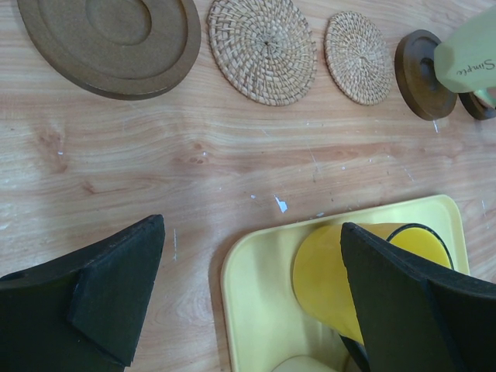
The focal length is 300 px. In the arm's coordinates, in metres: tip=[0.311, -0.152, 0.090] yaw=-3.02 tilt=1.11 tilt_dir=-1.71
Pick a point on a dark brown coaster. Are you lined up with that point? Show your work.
Dark brown coaster: pixel (129, 49)
Spot straight below the gripper: (201, 230)
Offset right in the image: about -0.060 m
Offset up in the image: about 0.115 m
Image right, in the arm's axes = (cos(yaw), sin(yaw)) = (cos(-3.02), sin(-3.02)) = (-0.993, -0.121)
Image up, in the arm's axes = (-sin(yaw), cos(yaw)) = (0.121, -0.993)
Move = offset right * image right + offset up * image up = -0.060 * (-0.993, -0.121) + 0.115 * (0.121, -0.993) = (0.073, -0.107) m
Target = tip + move = (0.311, -0.152) + (0.073, -0.107) = (0.384, -0.259) m
Length of the move = sqrt(0.073^2 + (-0.107)^2) = 0.130 m
Lined up (within 0.02 m)? 0.130 >= 0.02, so no
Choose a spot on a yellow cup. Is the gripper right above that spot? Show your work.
Yellow cup: pixel (321, 286)
Spot straight below the gripper: (201, 230)
Offset right in the image: about 0.079 m
Offset up in the image: about -0.038 m
Image right, in the arm's axes = (cos(yaw), sin(yaw)) = (cos(-3.02), sin(-3.02)) = (-0.993, -0.121)
Image up, in the arm's axes = (-sin(yaw), cos(yaw)) = (0.121, -0.993)
Move = offset right * image right + offset up * image up = 0.079 * (-0.993, -0.121) + (-0.038) * (0.121, -0.993) = (-0.083, 0.028) m
Target = tip + move = (0.311, -0.152) + (-0.083, 0.028) = (0.228, -0.124) m
Length of the move = sqrt((-0.083)^2 + 0.028^2) = 0.088 m
Lined up (within 0.02 m)? 0.088 >= 0.02, so no
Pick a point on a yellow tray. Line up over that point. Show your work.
Yellow tray: pixel (271, 331)
Spot straight below the gripper: (201, 230)
Offset right in the image: about 0.062 m
Offset up in the image: about -0.076 m
Image right, in the arm's axes = (cos(yaw), sin(yaw)) = (cos(-3.02), sin(-3.02)) = (-0.993, -0.121)
Image up, in the arm's axes = (-sin(yaw), cos(yaw)) = (0.121, -0.993)
Move = offset right * image right + offset up * image up = 0.062 * (-0.993, -0.121) + (-0.076) * (0.121, -0.993) = (-0.071, 0.068) m
Target = tip + move = (0.311, -0.152) + (-0.071, 0.068) = (0.240, -0.084) m
Length of the move = sqrt((-0.071)^2 + 0.068^2) = 0.098 m
Lined up already (within 0.02 m)? 0.098 >= 0.02, so no
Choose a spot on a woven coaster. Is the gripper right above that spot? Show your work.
Woven coaster: pixel (264, 50)
Spot straight below the gripper: (201, 230)
Offset right in the image: about 0.043 m
Offset up in the image: about 0.151 m
Image right, in the arm's axes = (cos(yaw), sin(yaw)) = (cos(-3.02), sin(-3.02)) = (-0.993, -0.121)
Image up, in the arm's axes = (-sin(yaw), cos(yaw)) = (0.121, -0.993)
Move = offset right * image right + offset up * image up = 0.043 * (-0.993, -0.121) + 0.151 * (0.121, -0.993) = (-0.024, -0.155) m
Target = tip + move = (0.311, -0.152) + (-0.024, -0.155) = (0.287, -0.307) m
Length of the move = sqrt((-0.024)^2 + (-0.155)^2) = 0.157 m
Lined up (within 0.02 m)? 0.157 >= 0.02, so no
